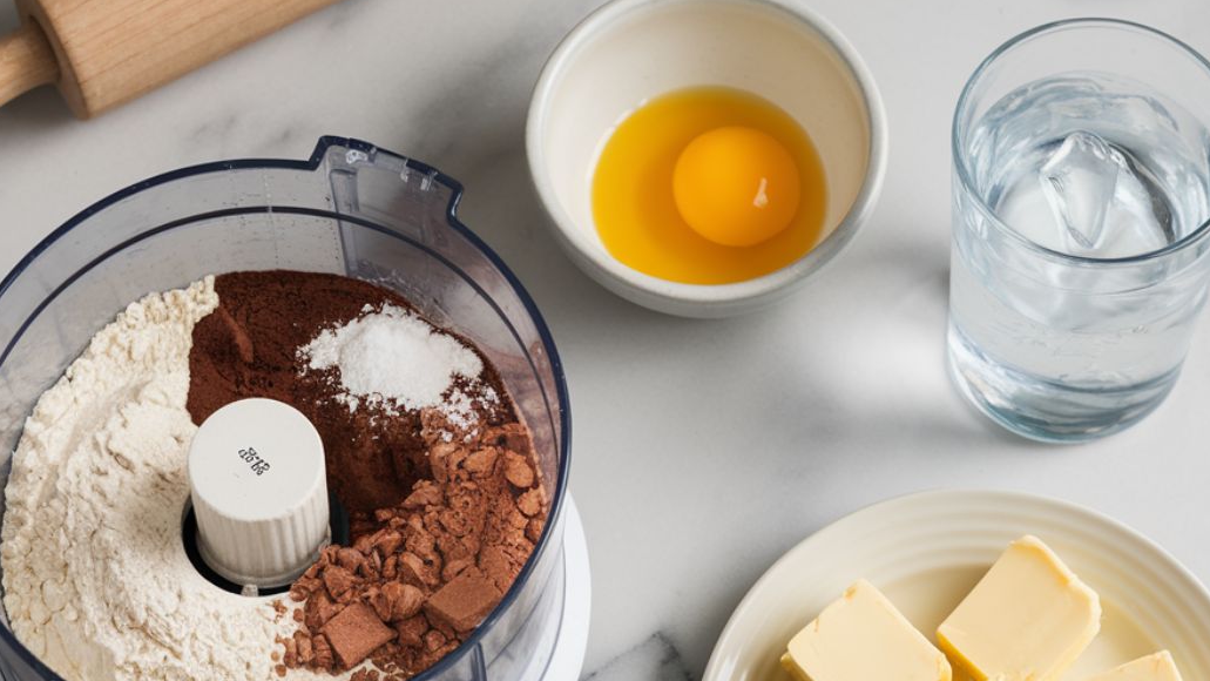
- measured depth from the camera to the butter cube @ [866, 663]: 79.7cm
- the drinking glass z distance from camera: 84.1cm
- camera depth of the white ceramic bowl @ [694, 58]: 87.3cm
